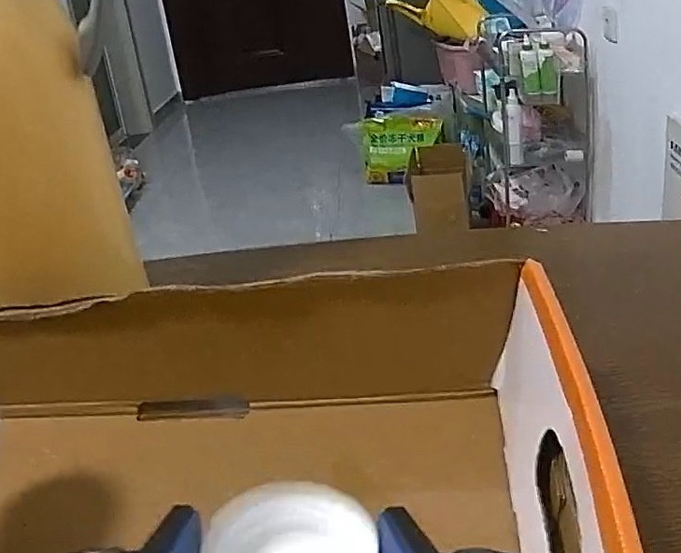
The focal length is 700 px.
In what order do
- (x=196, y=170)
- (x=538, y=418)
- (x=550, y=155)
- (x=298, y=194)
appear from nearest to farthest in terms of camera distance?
(x=538, y=418) < (x=550, y=155) < (x=298, y=194) < (x=196, y=170)

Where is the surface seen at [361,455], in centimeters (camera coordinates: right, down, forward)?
(1.0, 7.7, 29.4)

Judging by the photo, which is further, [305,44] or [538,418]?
[305,44]

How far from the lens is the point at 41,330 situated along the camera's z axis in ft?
1.05

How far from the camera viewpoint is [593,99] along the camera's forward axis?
1.79 meters

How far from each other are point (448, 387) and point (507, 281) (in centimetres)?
6.0

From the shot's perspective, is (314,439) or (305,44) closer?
(314,439)

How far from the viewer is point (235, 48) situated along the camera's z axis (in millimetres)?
4415

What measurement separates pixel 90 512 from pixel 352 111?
379.3 cm

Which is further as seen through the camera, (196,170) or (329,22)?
(329,22)

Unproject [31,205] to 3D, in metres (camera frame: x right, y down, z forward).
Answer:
(-0.173, -0.043, 0.364)

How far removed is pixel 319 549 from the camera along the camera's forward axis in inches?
4.92

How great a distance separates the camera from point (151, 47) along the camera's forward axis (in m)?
4.19

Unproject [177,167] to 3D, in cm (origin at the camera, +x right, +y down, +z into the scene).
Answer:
(-82.0, -56.3, 344.3)

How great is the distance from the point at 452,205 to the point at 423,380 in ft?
5.78

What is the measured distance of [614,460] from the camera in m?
0.18

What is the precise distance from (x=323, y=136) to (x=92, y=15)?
3249 millimetres

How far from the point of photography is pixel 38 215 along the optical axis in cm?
36.8

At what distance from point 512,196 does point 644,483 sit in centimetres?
181.5

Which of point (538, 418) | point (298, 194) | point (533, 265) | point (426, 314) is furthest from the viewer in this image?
point (298, 194)

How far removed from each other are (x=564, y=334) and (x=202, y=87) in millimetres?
4611

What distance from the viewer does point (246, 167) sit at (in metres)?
3.30

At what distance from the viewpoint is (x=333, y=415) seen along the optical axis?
31.9cm
